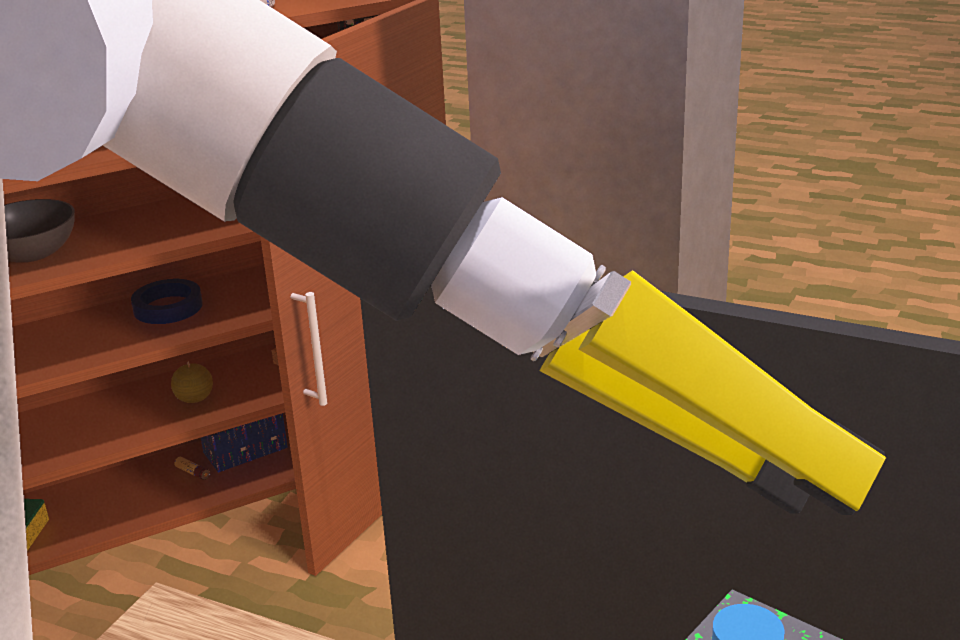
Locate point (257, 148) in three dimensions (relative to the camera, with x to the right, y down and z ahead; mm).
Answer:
(-59, -45, 321)

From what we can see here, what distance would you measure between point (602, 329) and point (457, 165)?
0.059 metres

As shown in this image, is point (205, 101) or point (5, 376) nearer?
point (205, 101)

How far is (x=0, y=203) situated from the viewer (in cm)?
41.2

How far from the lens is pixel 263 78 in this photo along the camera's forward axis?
0.317 meters

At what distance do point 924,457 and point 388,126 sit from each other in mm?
697

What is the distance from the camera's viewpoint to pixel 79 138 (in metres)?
0.312

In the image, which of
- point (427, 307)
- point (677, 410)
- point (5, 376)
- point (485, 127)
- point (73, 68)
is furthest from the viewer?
point (485, 127)

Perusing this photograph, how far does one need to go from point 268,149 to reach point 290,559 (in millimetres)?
1568

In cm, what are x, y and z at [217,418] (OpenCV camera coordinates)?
(-40.2, 15.1, 186.3)

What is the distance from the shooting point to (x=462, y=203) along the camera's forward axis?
32.2cm

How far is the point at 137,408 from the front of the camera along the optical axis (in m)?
1.898

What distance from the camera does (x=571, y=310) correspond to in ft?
1.071

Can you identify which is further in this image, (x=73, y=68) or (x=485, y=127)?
(x=485, y=127)

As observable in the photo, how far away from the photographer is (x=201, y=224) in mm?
1779

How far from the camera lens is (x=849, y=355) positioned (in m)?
0.893

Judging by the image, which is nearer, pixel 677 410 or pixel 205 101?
pixel 205 101

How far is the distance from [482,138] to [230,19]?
1251mm

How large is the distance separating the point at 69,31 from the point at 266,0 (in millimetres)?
1435

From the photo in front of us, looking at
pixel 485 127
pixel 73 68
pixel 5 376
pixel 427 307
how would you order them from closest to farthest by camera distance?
pixel 73 68 < pixel 5 376 < pixel 427 307 < pixel 485 127

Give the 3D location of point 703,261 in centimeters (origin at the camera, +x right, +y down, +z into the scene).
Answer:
(30.1, -7.9, 163.6)

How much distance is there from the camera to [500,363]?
3.404 ft

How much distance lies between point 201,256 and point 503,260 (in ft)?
5.502
